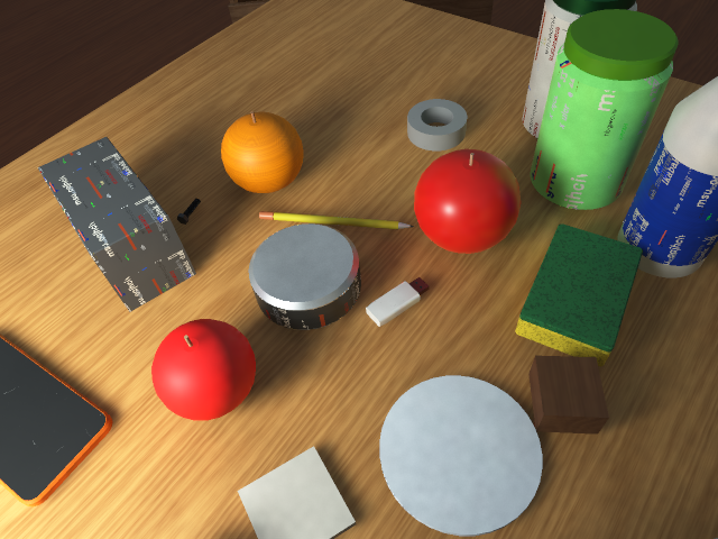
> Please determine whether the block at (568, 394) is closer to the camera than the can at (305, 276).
yep
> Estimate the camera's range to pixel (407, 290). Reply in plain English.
The camera is 42.8 centimetres from pixel (407, 290).
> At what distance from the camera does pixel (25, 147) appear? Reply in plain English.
It's about 161.6 centimetres away.
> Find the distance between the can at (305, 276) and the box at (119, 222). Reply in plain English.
Just about 14.2 centimetres.
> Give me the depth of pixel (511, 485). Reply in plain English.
Estimated at 33.8 centimetres.
